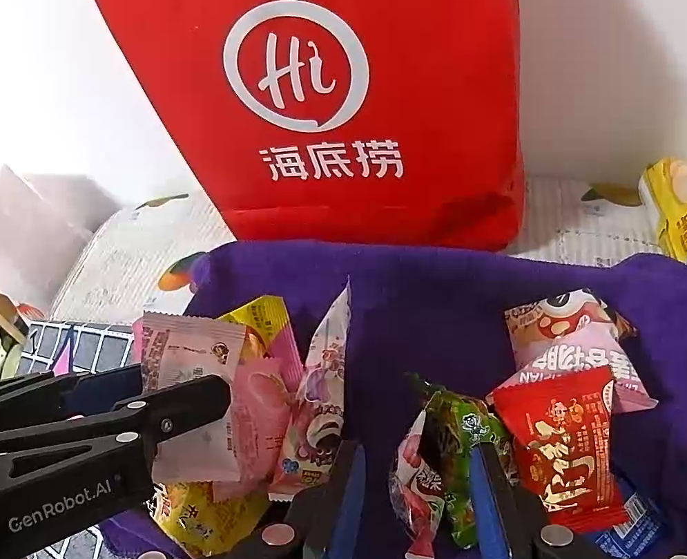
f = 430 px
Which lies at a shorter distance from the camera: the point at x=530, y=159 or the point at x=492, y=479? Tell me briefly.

The point at x=492, y=479 is closer to the camera.

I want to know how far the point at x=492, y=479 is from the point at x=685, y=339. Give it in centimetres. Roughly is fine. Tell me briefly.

Close to 17 centimeters.

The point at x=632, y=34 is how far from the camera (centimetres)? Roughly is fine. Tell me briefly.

Close to 22 centimeters.

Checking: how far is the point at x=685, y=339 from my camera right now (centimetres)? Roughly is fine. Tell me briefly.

I'd say 17 centimeters.

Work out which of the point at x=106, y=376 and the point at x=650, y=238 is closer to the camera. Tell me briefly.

It looks like the point at x=106, y=376 is nearer.

